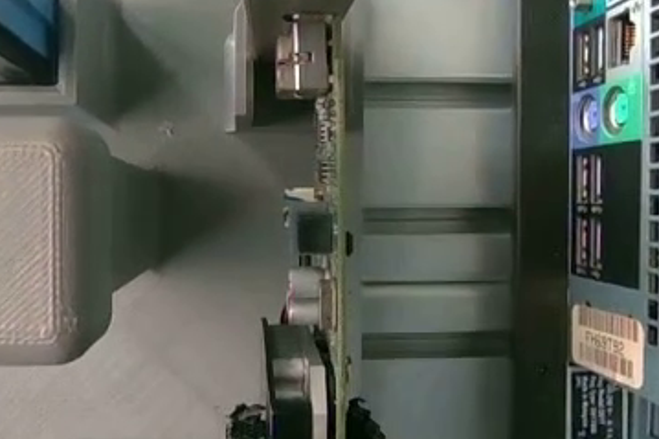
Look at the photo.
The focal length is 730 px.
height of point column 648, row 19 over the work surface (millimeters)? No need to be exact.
58

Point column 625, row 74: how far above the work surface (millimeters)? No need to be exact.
48

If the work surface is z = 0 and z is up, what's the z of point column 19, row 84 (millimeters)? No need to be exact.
39

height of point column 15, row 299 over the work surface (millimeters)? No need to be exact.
143

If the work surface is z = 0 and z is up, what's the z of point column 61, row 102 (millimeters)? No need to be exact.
41

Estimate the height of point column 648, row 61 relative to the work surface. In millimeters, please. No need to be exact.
58

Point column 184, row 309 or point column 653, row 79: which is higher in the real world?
point column 653, row 79

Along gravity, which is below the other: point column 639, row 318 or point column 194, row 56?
point column 194, row 56

